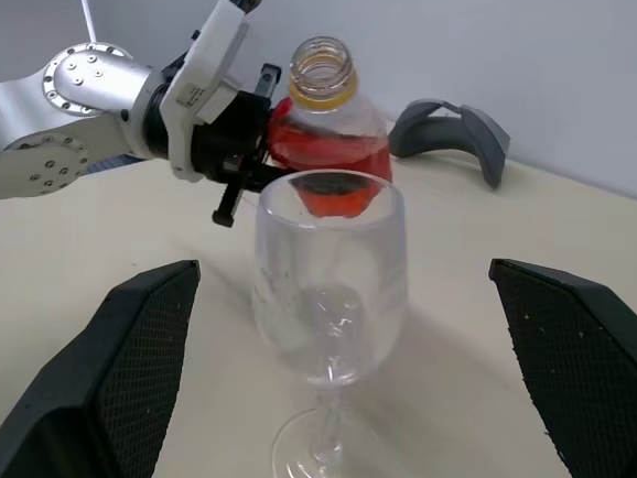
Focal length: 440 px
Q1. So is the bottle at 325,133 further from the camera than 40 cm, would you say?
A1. No

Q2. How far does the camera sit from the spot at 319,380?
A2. 19 cm

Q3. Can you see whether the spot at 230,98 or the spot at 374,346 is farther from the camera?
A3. The spot at 230,98

